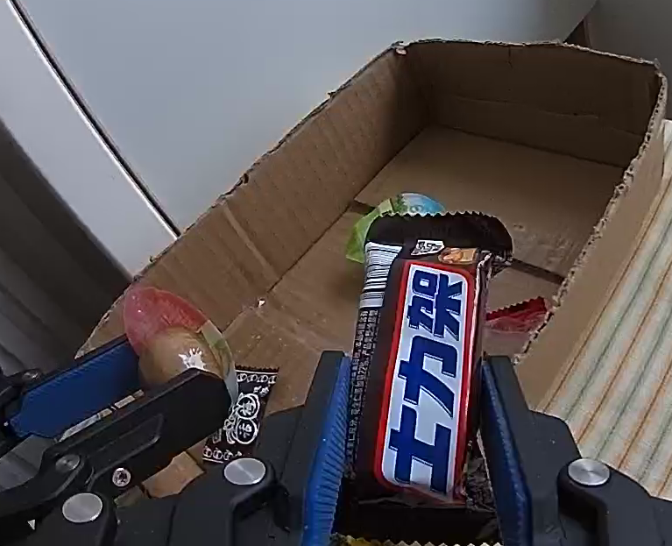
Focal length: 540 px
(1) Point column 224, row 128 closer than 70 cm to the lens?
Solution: yes
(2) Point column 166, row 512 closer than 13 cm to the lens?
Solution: yes
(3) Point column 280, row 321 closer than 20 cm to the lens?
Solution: no
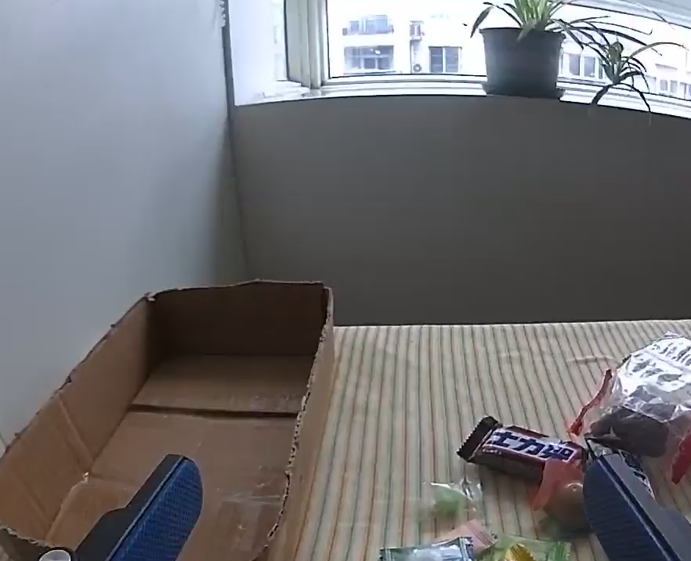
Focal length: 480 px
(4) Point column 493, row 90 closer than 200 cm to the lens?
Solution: yes
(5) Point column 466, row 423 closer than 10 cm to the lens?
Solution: no
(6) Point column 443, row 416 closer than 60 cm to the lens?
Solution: yes
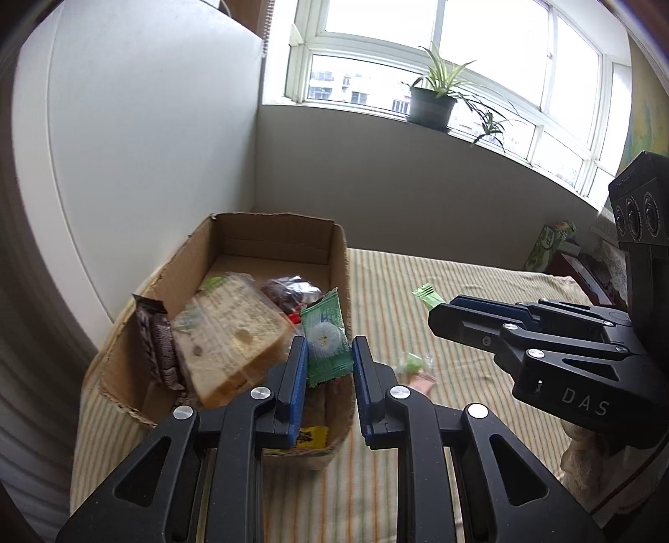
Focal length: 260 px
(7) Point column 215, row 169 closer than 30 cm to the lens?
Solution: no
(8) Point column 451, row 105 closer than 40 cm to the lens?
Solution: no
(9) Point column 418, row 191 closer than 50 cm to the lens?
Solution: no
